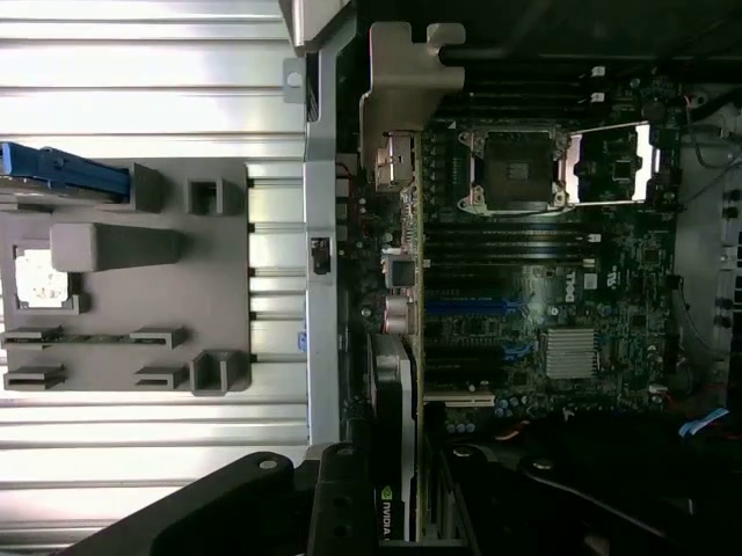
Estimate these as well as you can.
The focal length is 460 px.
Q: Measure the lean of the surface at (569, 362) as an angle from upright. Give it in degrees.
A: 88
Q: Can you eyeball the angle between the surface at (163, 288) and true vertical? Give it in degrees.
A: 88
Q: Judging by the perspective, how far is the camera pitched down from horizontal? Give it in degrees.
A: 85
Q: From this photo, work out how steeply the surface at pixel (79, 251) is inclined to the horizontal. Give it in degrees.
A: 0
